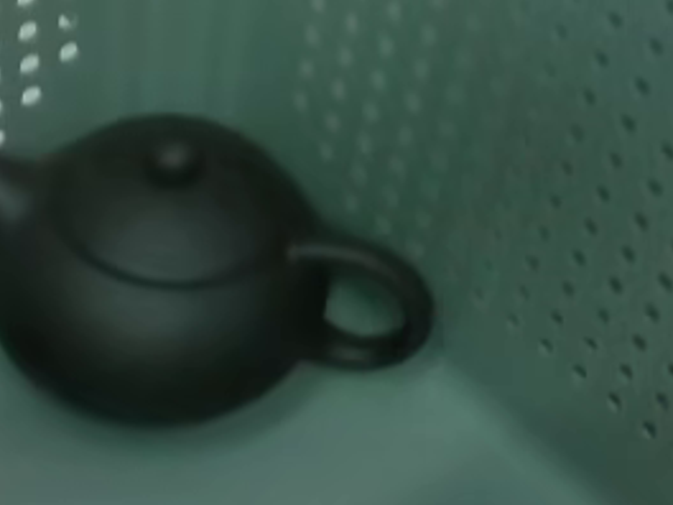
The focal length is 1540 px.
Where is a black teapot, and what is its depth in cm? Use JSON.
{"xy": [161, 263], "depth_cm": 34.5}
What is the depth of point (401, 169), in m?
0.369
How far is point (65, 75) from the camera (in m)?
0.384
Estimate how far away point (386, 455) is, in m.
0.372
